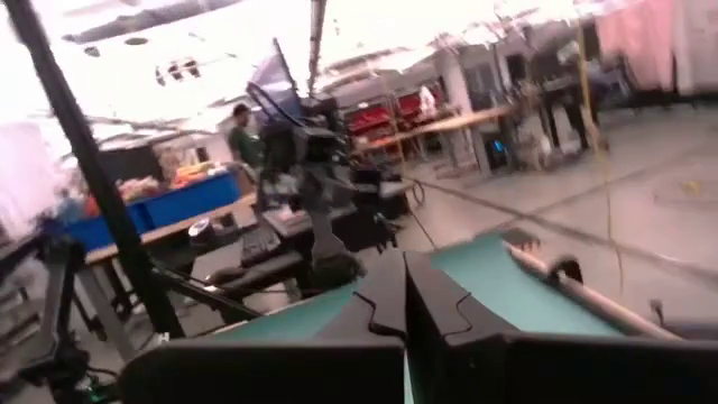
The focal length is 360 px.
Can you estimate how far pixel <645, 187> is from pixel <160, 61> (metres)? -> 4.48 meters or so.
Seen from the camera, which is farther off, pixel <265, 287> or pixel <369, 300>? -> That's pixel <265, 287>.
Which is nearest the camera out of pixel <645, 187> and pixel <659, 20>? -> Pixel <645, 187> is closer to the camera.
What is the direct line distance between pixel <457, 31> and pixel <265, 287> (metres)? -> Estimated: 4.36 meters.
